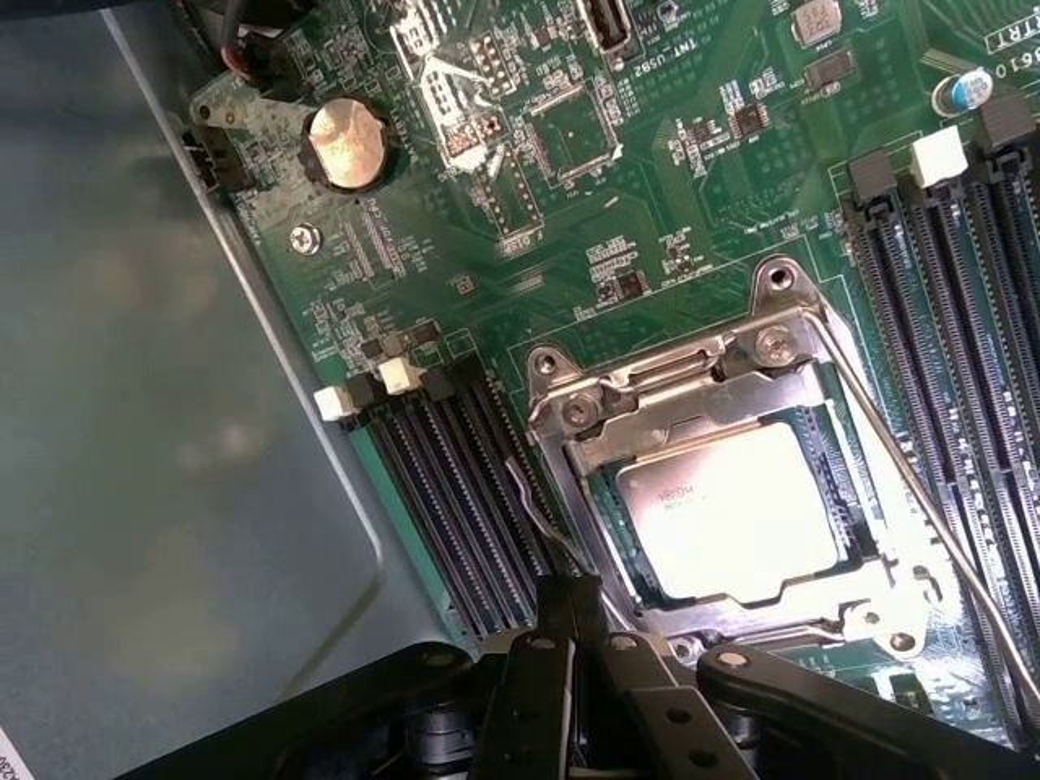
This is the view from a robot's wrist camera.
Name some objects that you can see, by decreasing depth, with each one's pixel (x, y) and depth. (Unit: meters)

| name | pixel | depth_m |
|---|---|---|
| silver screw | [686, 650] | 0.166 |
| silver screw | [304, 239] | 0.164 |
| silver screw | [546, 364] | 0.160 |
| silver screw | [899, 642] | 0.156 |
| silver screw | [580, 411] | 0.155 |
| metal CPU socket | [743, 515] | 0.149 |
| green motherboard | [598, 182] | 0.142 |
| silver screw | [775, 346] | 0.137 |
| black RAM slot | [879, 238] | 0.126 |
| black RAM slot | [941, 234] | 0.122 |
| black RAM slot | [998, 192] | 0.117 |
| blue capacitor | [953, 96] | 0.114 |

